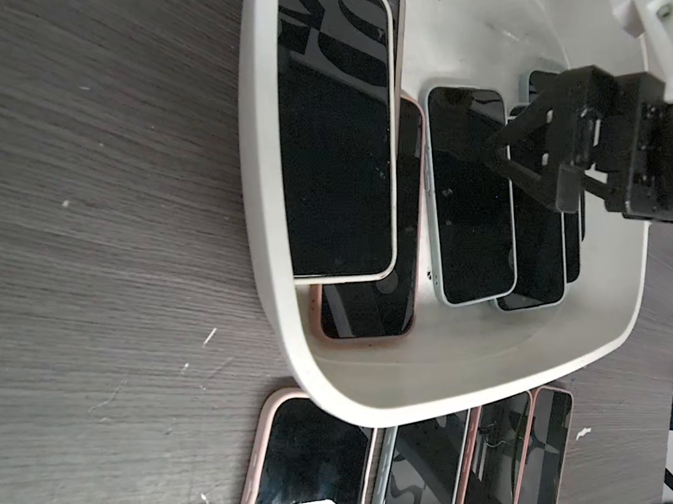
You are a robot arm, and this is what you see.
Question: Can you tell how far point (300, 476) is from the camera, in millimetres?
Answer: It's about 260 millimetres away.

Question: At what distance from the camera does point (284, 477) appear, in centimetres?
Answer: About 25.6 centimetres from the camera.

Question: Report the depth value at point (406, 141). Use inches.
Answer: The depth is 11.6 inches.

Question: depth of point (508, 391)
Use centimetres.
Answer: That's 24.9 centimetres.

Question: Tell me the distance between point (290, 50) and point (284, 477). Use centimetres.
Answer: Around 21.2 centimetres.

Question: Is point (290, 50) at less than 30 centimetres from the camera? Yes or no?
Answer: Yes.

